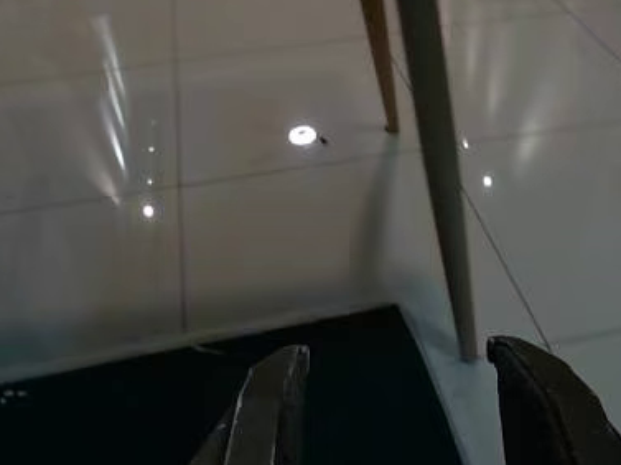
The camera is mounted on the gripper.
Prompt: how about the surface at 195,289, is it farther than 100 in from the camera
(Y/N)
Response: N.

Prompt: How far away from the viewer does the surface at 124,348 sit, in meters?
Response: 1.095

